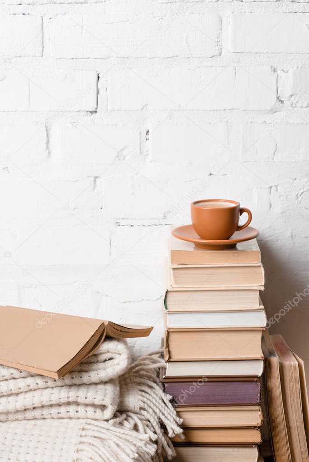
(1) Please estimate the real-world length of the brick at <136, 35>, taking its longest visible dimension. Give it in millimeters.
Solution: 258 millimetres
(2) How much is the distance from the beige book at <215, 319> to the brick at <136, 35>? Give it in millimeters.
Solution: 452 millimetres
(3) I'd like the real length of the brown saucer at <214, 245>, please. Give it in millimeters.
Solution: 118 millimetres
